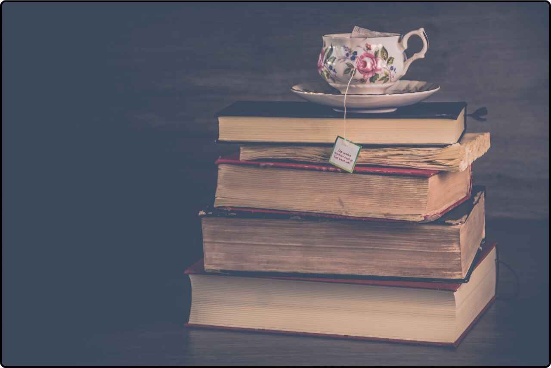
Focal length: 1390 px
### Work out how far the teacup near (367,61) is from the camera's viewpoint. Tell me briefly.
Close to 4.3 feet.

### Could you check which is nearer to the camera, the tea bag string near (345,98) or the point at (133,114)? Tell me briefly.
Looks like the tea bag string near (345,98).

### Say how far the bottom book near (346,303) is from the tea bag string near (345,98). Tell me briefly.
About 0.6 feet apart.

### How far apart are the point at (133,114) and the teacup near (367,61) in real space, point to point? Tell me briefly.
My estimate is 1.5 feet.

### From the viewpoint of this shot, is the bottom book near (346,303) under 3 feet away? Yes or no?
no

### Depth estimate for the saucer near (367,100), please. Tell me briefly.
It's roughly 4.2 feet from the lens.

### Please identify which of the point at (430,9) and the point at (256,137) is nearest the camera. Tell me briefly.
The point at (256,137) is nearer the lens.

